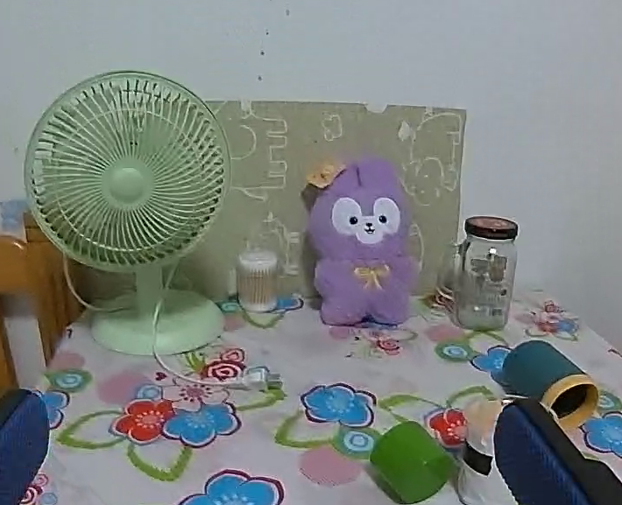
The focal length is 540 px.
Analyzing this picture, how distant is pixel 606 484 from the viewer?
7.7 cm

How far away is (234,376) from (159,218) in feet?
0.615

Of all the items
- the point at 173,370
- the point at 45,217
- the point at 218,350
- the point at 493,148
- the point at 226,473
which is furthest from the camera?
the point at 493,148

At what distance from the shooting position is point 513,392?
21.40 inches

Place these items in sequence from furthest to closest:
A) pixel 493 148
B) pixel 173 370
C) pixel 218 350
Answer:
pixel 493 148
pixel 218 350
pixel 173 370

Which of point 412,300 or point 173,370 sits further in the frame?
point 412,300

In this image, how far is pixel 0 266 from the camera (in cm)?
67.8

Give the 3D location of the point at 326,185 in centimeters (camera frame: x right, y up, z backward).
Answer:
(2.1, 9.0, -71.8)

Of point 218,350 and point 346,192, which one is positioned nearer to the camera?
point 218,350

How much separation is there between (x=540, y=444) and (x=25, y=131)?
75.5cm

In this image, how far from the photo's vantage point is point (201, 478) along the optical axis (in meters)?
0.408

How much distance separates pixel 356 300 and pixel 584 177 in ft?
1.482

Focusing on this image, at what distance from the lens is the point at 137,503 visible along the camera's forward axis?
0.371 m

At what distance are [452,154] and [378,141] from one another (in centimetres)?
11.6

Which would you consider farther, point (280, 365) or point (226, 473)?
point (280, 365)

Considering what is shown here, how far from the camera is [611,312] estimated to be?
89.2 centimetres

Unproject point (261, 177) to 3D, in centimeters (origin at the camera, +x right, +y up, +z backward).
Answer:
(-6.8, 10.4, -74.0)

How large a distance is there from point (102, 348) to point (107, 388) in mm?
90

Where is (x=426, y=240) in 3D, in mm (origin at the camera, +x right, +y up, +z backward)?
(173, 18, -799)

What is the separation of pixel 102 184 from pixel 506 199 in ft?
1.942

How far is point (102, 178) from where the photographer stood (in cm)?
49.7

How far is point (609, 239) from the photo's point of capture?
2.778 ft

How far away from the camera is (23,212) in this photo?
0.694 meters
